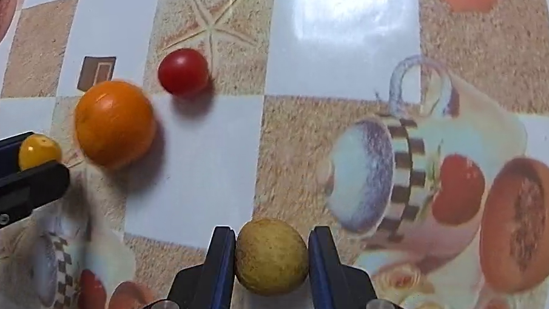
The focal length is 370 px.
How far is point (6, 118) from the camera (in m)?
0.20
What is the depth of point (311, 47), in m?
0.15
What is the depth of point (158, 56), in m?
0.17
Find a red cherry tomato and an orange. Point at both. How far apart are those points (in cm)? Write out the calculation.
Red cherry tomato: at (182, 71), depth ≈ 14.7 cm
Orange: at (115, 127), depth ≈ 13.9 cm
Gap in the image plane ≈ 3.4 cm
Depth gap = 14.7 − 13.9 = 0.8 cm
Straight-line distance = √(gap in the image plane² + depth gap²) = √(3.4² + 0.8²) = 3.5 cm
